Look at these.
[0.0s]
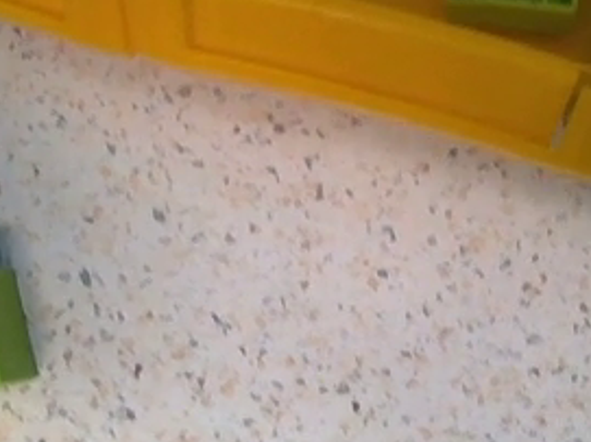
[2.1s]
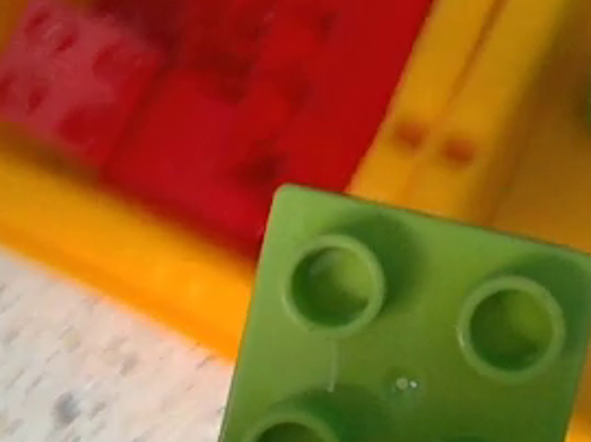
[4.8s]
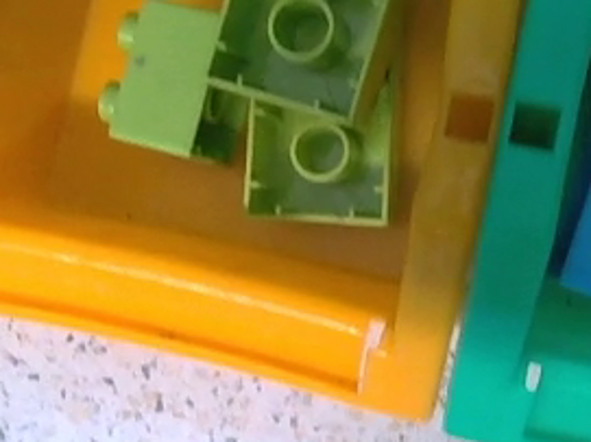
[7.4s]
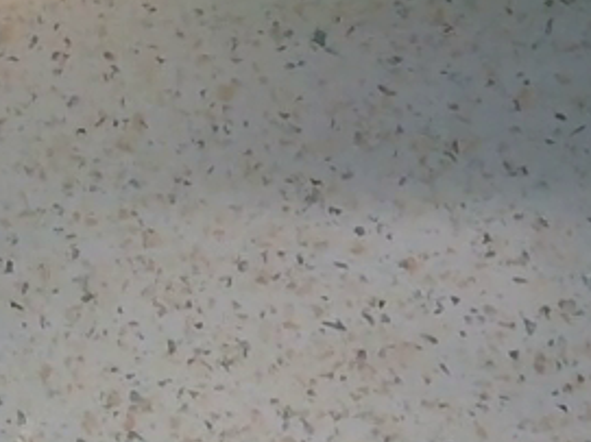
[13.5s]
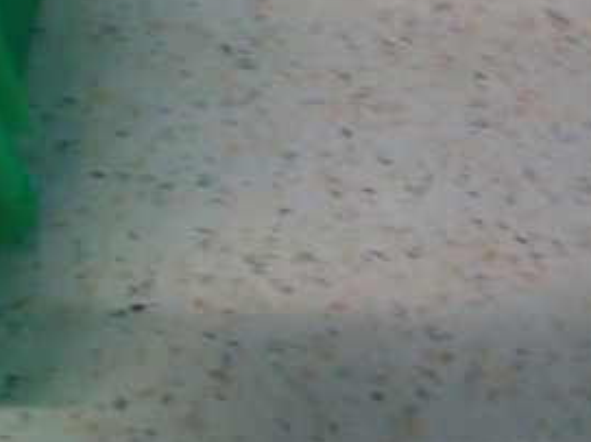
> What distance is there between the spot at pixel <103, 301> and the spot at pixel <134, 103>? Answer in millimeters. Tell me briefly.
~52 mm
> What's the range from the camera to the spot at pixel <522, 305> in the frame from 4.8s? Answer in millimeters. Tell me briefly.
Close to 131 mm.
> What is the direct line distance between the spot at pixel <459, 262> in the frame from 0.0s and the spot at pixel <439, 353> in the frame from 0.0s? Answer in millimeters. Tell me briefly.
~24 mm
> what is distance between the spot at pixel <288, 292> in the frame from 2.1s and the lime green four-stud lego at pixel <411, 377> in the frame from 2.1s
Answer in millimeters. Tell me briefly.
Estimated: 14 mm.
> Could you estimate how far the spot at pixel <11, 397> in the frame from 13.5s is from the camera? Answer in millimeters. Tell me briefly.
Somewhere near 170 mm.
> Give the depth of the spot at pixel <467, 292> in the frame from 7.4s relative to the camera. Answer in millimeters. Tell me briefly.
191 mm.
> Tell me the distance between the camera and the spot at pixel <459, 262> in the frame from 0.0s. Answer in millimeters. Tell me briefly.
About 221 mm from the camera.
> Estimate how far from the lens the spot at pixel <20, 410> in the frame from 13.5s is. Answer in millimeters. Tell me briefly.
168 mm from the camera.
